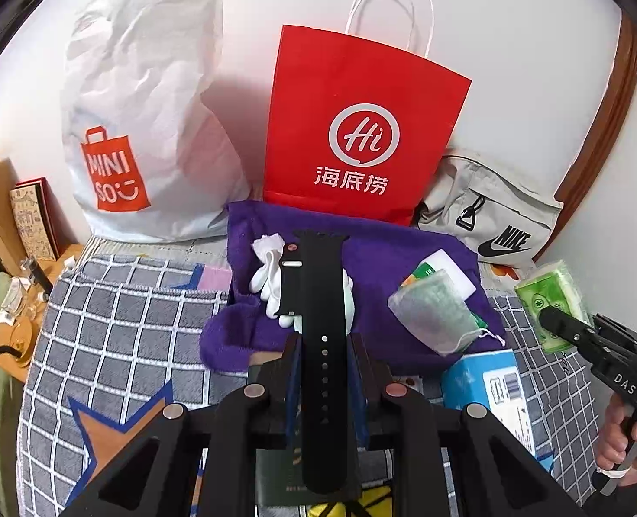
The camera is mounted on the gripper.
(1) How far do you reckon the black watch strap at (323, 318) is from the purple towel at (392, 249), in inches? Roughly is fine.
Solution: Around 11 in, point to point.
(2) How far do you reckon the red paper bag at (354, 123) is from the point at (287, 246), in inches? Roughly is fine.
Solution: Around 6 in, point to point.
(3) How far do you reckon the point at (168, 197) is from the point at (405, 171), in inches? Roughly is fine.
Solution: Around 11 in, point to point.
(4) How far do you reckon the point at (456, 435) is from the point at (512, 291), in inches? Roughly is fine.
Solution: Around 19 in, point to point.
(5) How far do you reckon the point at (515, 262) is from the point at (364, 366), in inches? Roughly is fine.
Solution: Around 20 in, point to point.
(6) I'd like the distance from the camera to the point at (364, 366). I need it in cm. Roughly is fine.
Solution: About 9 cm.
